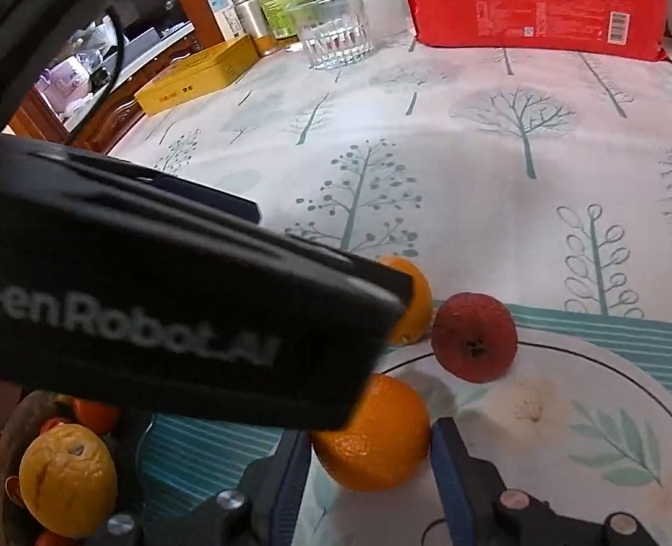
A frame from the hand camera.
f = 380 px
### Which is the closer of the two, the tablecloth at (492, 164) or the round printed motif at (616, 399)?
round printed motif

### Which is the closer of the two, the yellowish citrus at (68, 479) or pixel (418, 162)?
yellowish citrus at (68, 479)

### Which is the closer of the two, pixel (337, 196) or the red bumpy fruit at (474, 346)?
red bumpy fruit at (474, 346)

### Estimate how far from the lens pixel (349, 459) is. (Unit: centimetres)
10.2

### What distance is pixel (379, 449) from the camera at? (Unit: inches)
3.9

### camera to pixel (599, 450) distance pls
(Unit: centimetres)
10.1

